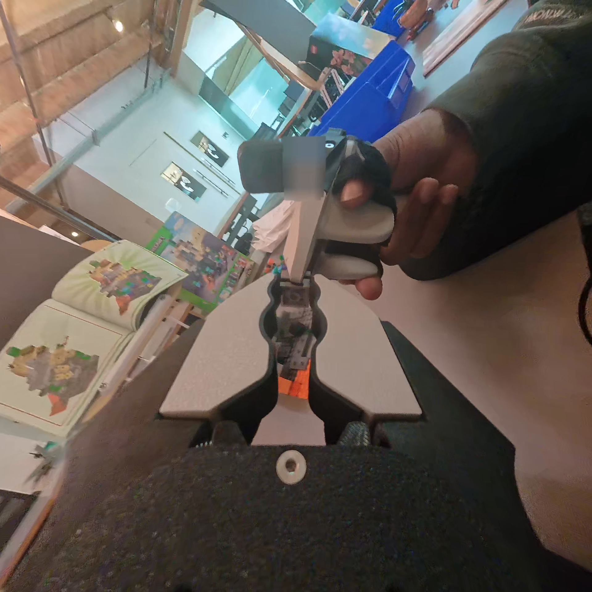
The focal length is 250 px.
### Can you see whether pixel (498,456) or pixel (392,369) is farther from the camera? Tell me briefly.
Pixel (392,369), I'd say.

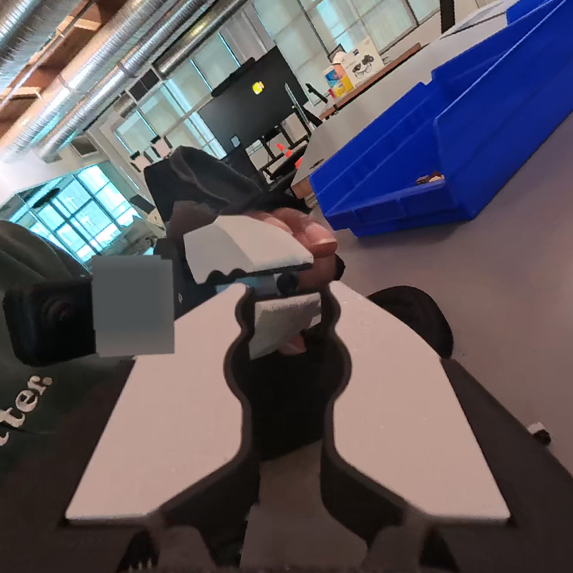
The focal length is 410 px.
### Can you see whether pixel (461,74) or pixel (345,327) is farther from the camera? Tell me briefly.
Pixel (461,74), I'd say.

